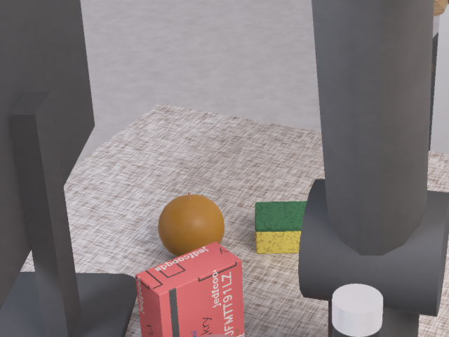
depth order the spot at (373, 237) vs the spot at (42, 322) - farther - the spot at (42, 322)
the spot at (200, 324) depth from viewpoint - 32.0 in
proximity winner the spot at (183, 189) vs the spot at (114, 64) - the spot at (183, 189)
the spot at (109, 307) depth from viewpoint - 40.9 in
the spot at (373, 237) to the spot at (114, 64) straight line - 133.6 in
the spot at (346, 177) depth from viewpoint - 27.6 in
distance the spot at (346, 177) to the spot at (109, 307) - 17.1 in
